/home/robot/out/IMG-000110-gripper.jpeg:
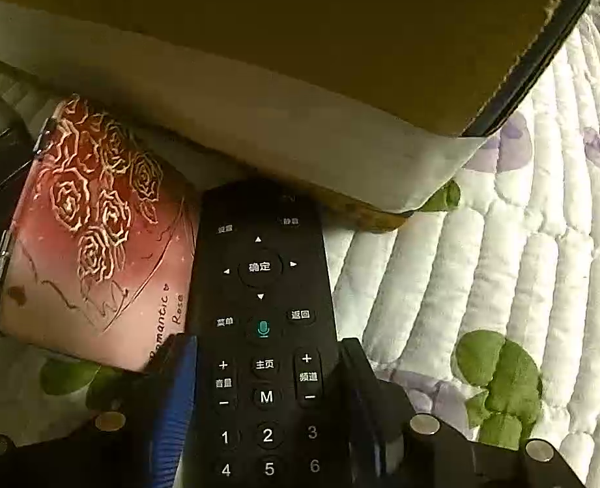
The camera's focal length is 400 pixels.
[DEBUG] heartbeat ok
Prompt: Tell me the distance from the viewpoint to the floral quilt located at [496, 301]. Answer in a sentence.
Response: Along the camera's viewing axis, the floral quilt located at [496, 301] is 11.6 cm out.

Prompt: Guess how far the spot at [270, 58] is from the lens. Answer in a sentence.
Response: The z-distance from the camera to the spot at [270, 58] is 7.3 cm.

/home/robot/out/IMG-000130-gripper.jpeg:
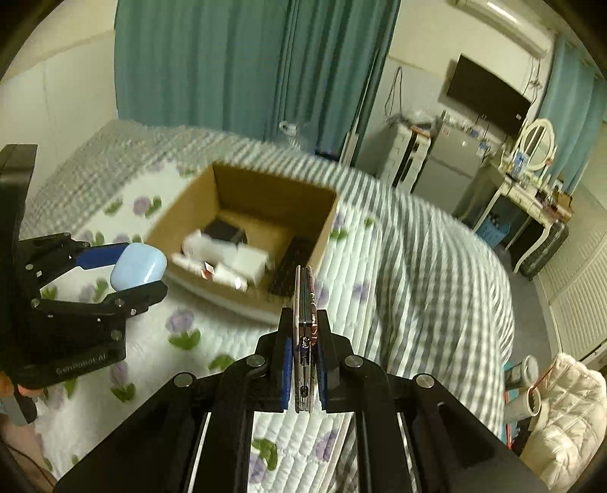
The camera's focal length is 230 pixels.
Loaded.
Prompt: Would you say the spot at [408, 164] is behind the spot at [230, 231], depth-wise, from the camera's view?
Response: yes

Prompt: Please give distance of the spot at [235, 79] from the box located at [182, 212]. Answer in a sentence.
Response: The direct distance between the spot at [235, 79] and the box located at [182, 212] works out to 152.8 cm.

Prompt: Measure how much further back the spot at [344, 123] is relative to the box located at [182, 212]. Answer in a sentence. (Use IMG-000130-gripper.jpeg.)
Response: The distance from the camera to the spot at [344, 123] minus the distance to the box located at [182, 212] comes out to 156.6 cm.

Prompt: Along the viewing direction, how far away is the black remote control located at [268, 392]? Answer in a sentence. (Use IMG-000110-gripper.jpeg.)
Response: Seen from the camera, the black remote control located at [268, 392] lies at a depth of 9.9 cm.

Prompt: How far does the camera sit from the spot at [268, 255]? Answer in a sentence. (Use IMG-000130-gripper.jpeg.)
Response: The spot at [268, 255] lies at roughly 35.3 cm from the camera.

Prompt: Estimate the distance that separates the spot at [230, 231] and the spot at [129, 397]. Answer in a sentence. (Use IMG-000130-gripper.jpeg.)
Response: Taking depth into account, the spot at [230, 231] and the spot at [129, 397] are 29.3 cm apart.

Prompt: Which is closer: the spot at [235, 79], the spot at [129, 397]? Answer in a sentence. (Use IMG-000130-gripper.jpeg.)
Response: The nearer to the camera, of the spot at [235, 79] and the spot at [129, 397], is the spot at [129, 397].

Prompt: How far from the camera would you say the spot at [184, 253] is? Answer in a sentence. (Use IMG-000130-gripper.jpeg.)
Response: The distance between the camera and the spot at [184, 253] comes out to 34.4 cm.

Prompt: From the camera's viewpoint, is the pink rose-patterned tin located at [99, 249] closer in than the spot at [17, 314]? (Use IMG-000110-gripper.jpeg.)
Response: no

